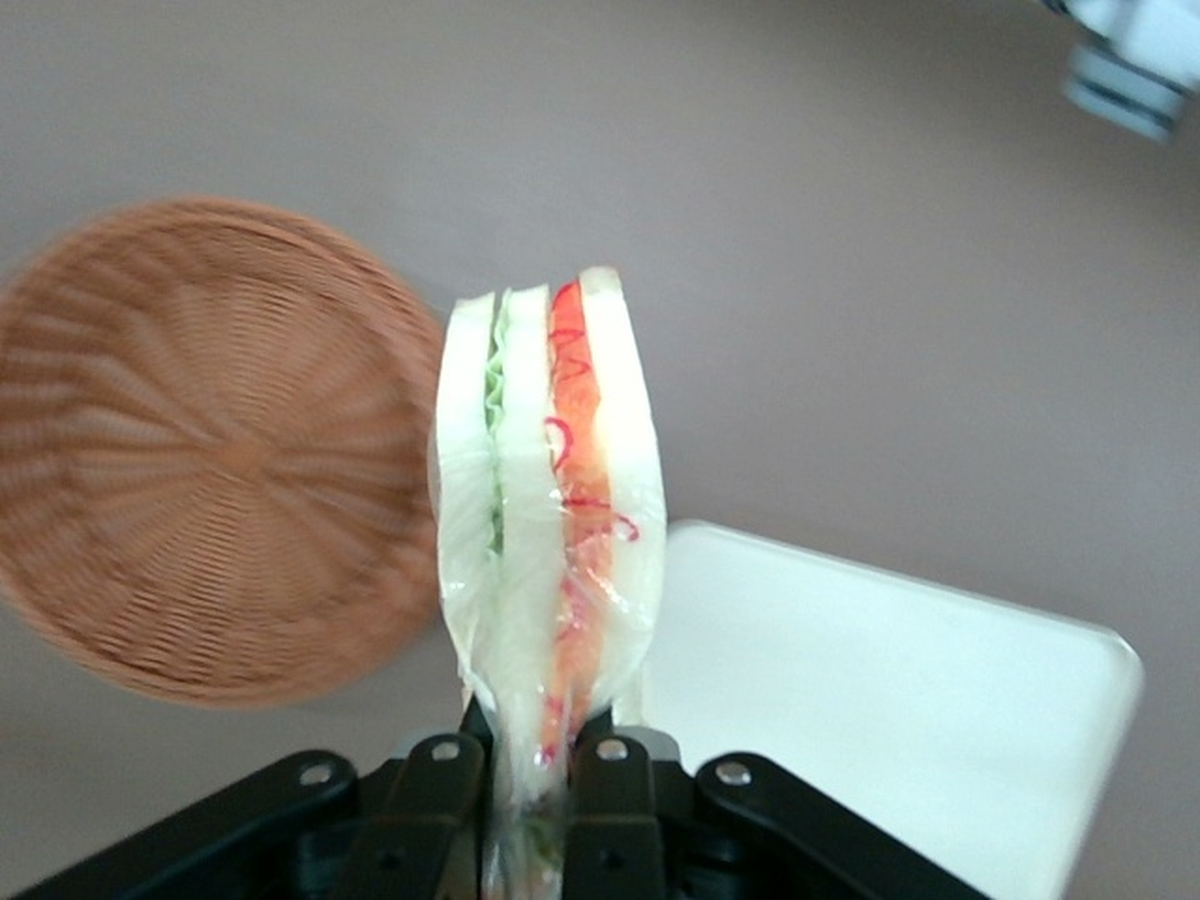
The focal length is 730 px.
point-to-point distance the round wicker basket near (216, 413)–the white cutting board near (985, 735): 22.6 inches
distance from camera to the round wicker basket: 17.7 inches
